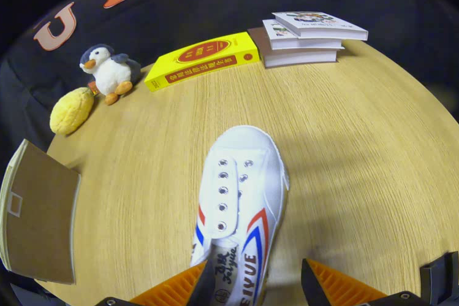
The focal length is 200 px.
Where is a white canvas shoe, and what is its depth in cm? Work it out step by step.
Pixel: (241, 200)
Edge pixels: (195, 226), (274, 239)
Span in the image = sqrt((274 - 195)**2 + (239 - 226)**2) = 80 px
Real span ~ 6.7 cm
Depth = focal length * real span / span in the image = 200 * 6.7 / 80 = 16.8 cm
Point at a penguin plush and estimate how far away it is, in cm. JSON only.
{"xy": [110, 71], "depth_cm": 33.8}
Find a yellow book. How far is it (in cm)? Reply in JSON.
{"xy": [201, 60], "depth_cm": 33.3}
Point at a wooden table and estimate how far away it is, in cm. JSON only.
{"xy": [376, 169], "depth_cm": 20.9}
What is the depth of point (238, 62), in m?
0.35
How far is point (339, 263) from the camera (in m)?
0.17
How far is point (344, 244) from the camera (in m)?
0.18
